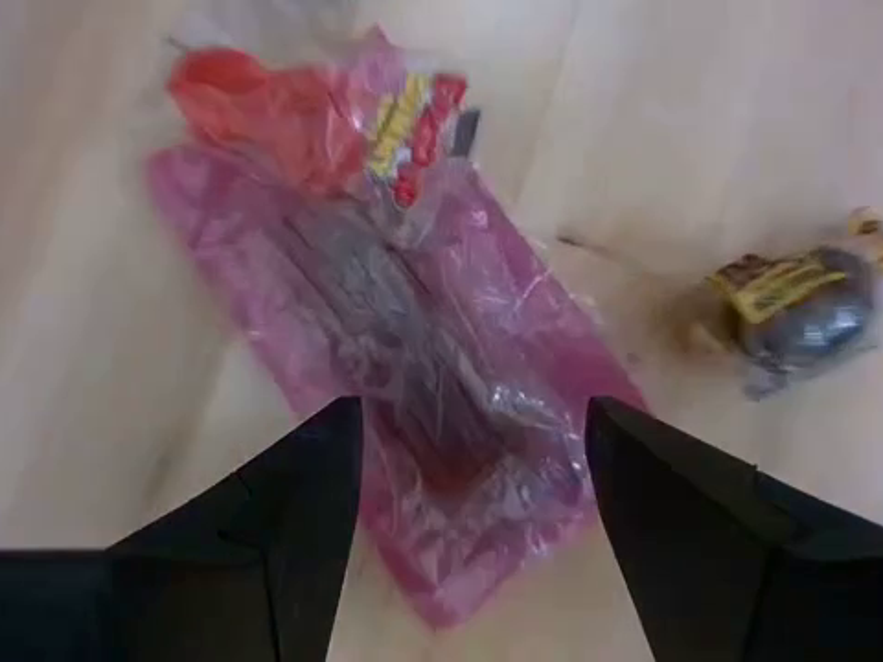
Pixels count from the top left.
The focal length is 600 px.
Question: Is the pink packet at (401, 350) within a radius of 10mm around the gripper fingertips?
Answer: no

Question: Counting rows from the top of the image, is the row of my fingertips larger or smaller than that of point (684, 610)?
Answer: smaller

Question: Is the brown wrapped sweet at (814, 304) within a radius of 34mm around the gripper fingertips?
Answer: no

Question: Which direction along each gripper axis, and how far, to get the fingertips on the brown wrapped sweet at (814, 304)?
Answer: 59mm to the right, then 22mm up, then 8mm forward

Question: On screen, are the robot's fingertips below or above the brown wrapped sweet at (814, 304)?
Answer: below

